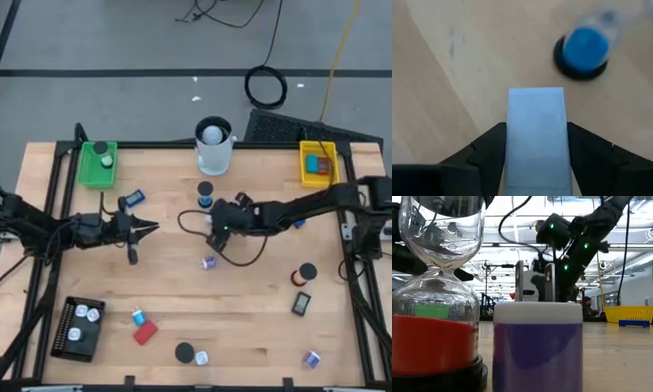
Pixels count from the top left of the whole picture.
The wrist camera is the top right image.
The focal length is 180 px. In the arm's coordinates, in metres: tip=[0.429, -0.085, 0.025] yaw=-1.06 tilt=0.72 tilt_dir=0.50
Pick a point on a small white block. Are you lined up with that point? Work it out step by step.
Small white block: at (536, 135)
Where the gripper would land if it went straight down: (535, 128)
Offset right in the picture ≈ 0.000 m
Offset up in the picture ≈ -0.006 m
Picture right, in the arm's axes = (cos(yaw), sin(yaw)) = (cos(-1.06), sin(-1.06)) = (0.489, -0.872)
Picture up, in the arm's axes = (-sin(yaw), cos(yaw)) = (0.872, 0.489)
Move = offset right × picture right + offset up × picture up = 0.000 × (0.489, -0.872) + (-0.006) × (0.872, 0.489) = (-0.005, -0.003) m
Target = tip + move = (0.429, -0.085) + (-0.005, -0.003) = (0.424, -0.088) m
Length of the move = √((-0.005)² + (-0.003)²) = 0.006 m
Lined up (within 0.02 m)? 0.006 < 0.02, so yes
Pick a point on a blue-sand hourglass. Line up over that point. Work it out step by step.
Blue-sand hourglass: at (581, 50)
Where the gripper would land if it went straight down: (535, 128)
Offset right in the picture ≈ 0.035 m
Offset up in the picture ≈ 0.057 m
Picture right, in the arm's axes = (cos(yaw), sin(yaw)) = (cos(-1.06), sin(-1.06)) = (0.489, -0.872)
Picture up, in the arm's axes = (-sin(yaw), cos(yaw)) = (0.872, 0.489)
Move = offset right × picture right + offset up × picture up = 0.035 × (0.489, -0.872) + 0.057 × (0.872, 0.489) = (0.067, -0.003) m
Target = tip + move = (0.429, -0.085) + (0.067, -0.003) = (0.496, -0.088) m
Length of the move = √(0.067² + (-0.003)²) = 0.067 m
Lined up already (within 0.02 m)? 0.067 ≥ 0.02, so no
